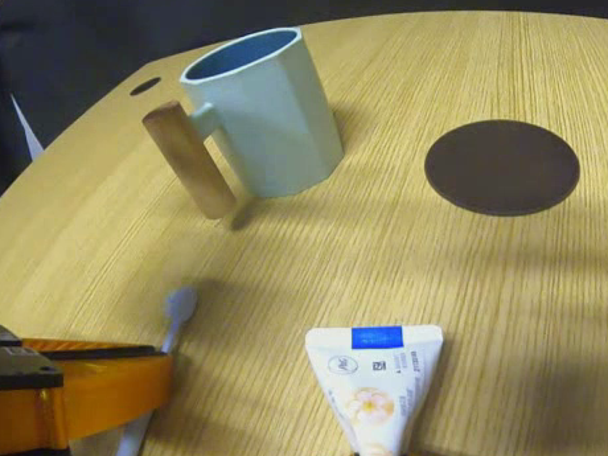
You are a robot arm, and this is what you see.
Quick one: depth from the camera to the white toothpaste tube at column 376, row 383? 135 mm
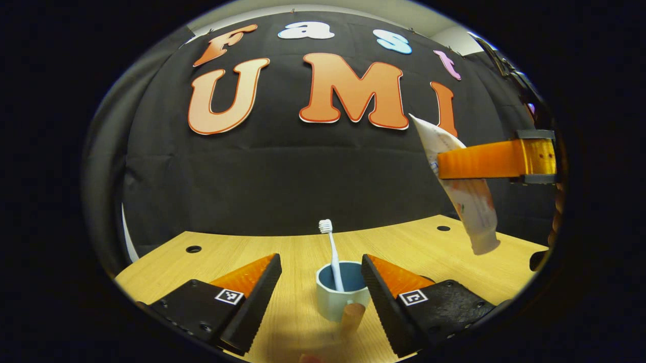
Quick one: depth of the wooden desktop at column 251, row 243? 477 mm
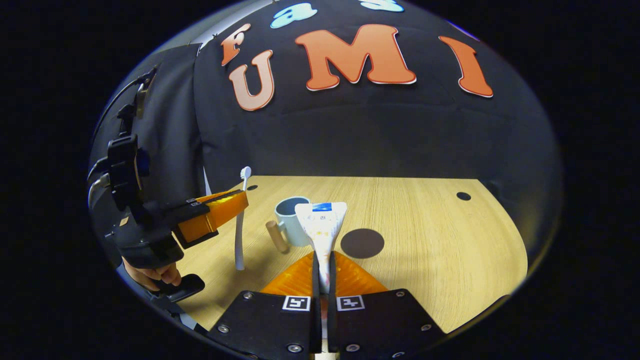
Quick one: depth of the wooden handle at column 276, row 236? 264 mm
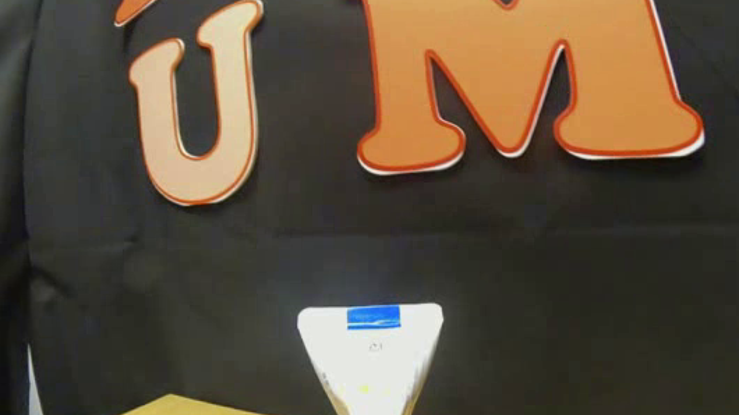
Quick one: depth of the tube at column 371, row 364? 137 mm
